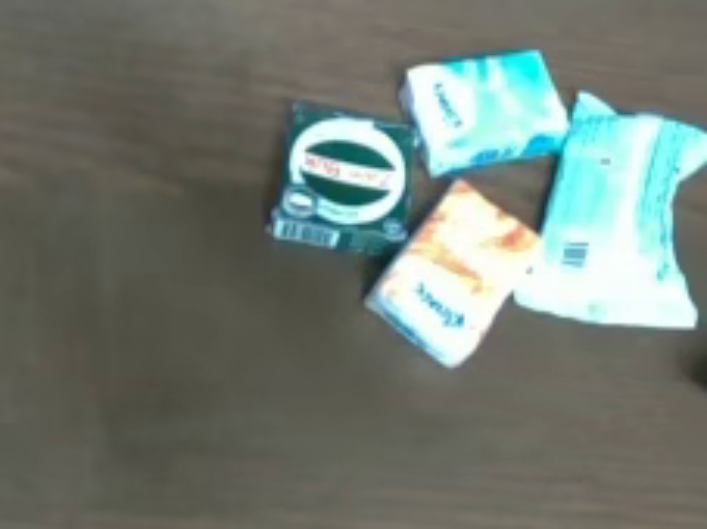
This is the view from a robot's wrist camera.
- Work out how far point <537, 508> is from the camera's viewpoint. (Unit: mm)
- 460 millimeters
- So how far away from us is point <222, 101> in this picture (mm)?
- 515 millimeters
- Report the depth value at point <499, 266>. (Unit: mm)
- 477 millimeters
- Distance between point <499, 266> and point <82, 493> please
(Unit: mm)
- 215 millimeters
